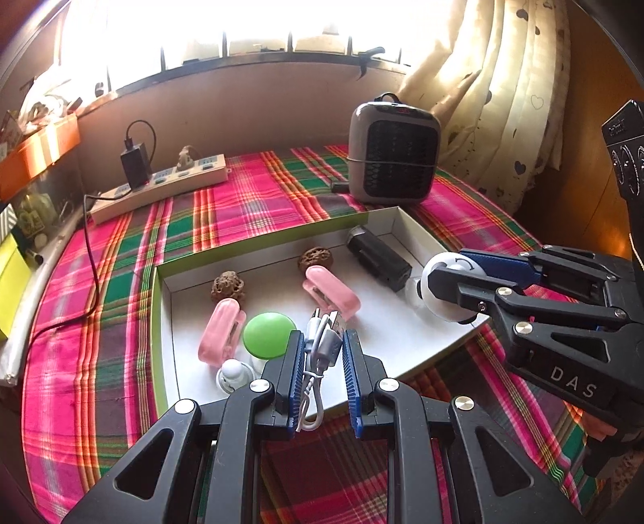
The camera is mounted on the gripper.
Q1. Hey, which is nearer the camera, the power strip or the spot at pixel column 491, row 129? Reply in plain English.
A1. Looks like the power strip.

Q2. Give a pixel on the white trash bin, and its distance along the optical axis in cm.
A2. No white trash bin in view, so I can't say.

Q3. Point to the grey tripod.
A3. I don't see the grey tripod anywhere in the frame.

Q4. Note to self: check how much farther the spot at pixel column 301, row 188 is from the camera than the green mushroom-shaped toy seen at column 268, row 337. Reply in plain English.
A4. Looks like 19.7 centimeters.

